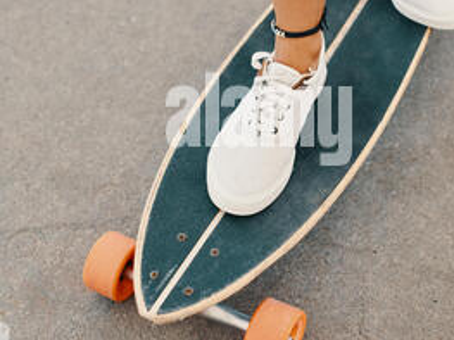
[request] Do you know how wide the white sneaker at pixel (x=263, y=137) is?
[reply] 7.8 centimetres
[request] How far is it from the skateboard truck at pixel (x=256, y=328) over to the white sneaker at pixel (x=263, y=137)?
[reply] 19.7 centimetres
[request] i need the depth for the white sneaker at pixel (x=263, y=137)
[reply] 93.0 centimetres
